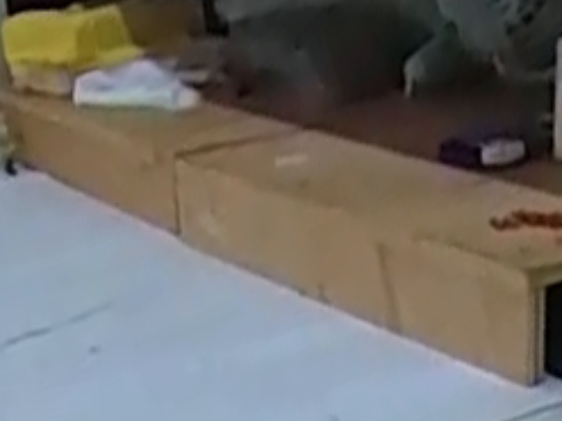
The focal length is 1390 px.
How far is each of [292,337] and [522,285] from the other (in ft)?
0.539

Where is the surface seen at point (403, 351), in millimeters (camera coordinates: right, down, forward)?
(70, 80, 790)

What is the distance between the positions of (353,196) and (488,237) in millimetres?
153

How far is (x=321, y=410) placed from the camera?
2.281 feet

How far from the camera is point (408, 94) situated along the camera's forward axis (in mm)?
1236

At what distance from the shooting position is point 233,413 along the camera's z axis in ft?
2.372

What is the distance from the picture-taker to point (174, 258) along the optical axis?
0.996 metres

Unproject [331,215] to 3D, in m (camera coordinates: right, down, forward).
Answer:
(0.032, 0.003, 0.902)

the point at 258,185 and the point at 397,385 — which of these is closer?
the point at 397,385

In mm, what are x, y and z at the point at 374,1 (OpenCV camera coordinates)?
(80, -179, 1216)

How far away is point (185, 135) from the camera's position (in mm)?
1092

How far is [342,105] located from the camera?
1249 mm

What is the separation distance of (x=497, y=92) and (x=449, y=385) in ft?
1.666

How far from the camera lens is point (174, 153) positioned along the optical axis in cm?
106.1

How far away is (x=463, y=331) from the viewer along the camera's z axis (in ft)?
2.527

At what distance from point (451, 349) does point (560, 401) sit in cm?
9.5

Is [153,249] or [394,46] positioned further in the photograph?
[394,46]

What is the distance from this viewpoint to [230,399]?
0.747m

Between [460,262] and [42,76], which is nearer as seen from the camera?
[460,262]

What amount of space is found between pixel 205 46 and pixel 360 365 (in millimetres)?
675

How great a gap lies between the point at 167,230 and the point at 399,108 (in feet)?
0.941

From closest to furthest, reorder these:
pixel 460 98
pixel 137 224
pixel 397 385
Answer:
pixel 397 385
pixel 137 224
pixel 460 98

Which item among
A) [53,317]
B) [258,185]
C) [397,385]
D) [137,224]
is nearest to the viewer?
[397,385]
